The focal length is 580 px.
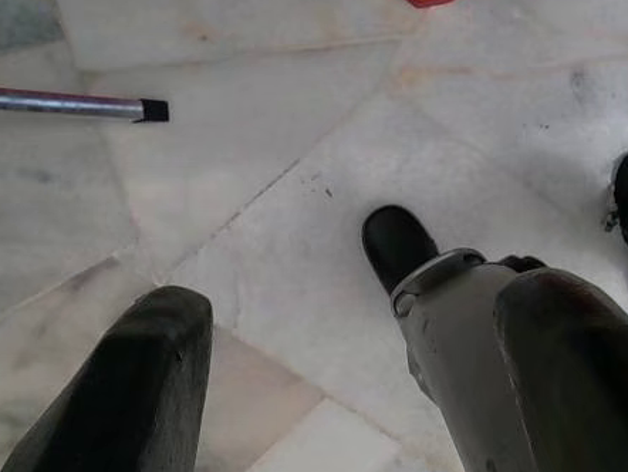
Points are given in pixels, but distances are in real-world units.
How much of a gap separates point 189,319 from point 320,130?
0.548 metres

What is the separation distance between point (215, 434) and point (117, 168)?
0.320 metres

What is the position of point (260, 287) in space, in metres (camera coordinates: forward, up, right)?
(0.635, -0.058, -0.059)

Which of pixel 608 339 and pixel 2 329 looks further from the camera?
pixel 2 329

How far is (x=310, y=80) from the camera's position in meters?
0.613

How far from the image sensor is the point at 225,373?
645mm

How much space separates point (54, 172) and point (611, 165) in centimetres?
60.3

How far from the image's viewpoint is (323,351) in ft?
2.098

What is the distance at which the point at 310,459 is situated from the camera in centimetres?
65.2

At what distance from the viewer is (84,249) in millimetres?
636

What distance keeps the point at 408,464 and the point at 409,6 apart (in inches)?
19.85

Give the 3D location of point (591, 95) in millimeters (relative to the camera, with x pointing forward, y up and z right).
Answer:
(610, 148, 294)

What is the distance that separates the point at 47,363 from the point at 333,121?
1.391 feet

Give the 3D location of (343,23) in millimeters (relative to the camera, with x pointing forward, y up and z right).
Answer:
(607, 220, 31)

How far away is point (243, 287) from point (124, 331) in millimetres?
565

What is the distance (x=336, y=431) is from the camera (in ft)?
2.126

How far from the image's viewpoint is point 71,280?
0.639m

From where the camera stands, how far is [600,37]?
60.5cm

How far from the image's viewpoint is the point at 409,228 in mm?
603

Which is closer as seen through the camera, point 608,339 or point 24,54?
point 608,339
